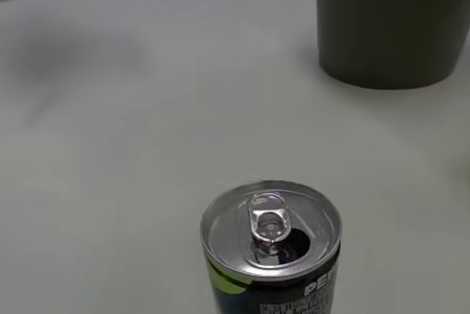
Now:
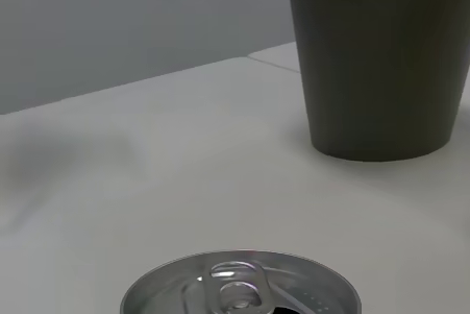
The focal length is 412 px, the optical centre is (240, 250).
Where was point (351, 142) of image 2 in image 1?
[357, 67]
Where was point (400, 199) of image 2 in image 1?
[392, 128]
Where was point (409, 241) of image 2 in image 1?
[392, 167]
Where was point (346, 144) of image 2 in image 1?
[351, 69]
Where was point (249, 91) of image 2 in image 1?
[264, 0]
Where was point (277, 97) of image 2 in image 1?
[292, 10]
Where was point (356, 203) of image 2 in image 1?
[352, 129]
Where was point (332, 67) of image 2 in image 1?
out of view
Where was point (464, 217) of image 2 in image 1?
[446, 150]
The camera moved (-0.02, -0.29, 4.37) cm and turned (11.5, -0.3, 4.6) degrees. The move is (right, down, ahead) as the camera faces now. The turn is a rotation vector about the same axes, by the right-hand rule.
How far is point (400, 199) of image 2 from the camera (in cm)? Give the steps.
Match in image 1: (392, 128)
Lens distortion: small
Without the rotation = (392, 128) rotated by (-11.5, 0.3, -4.6) degrees = (382, 203)
Parallax in x = 382 - 400 = -18 px
Pixels from centre = 382 - 240 = 142 px
Depth = (focal length × move right - pixels from centre × move ahead) / parallax = (412 × (-0.02) - 142 × 4.37) / (-18) = (-8.24 - 620.54) / (-18) = -628.78 / (-18) = 34.9 cm
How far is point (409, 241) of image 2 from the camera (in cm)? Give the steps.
Match in image 1: (392, 167)
Lens distortion: small
Without the rotation = (392, 167) rotated by (-11.5, 0.3, -4.6) degrees = (387, 239)
Parallax in x = 387 - 409 = -22 px
Pixels from centre = 387 - 240 = 147 px
Depth = (focal length × move right - pixels from centre × move ahead) / parallax = (412 × (-0.02) - 147 × 4.37) / (-22) = (-8.24 - 642.39) / (-22) = -650.63 / (-22) = 29.6 cm
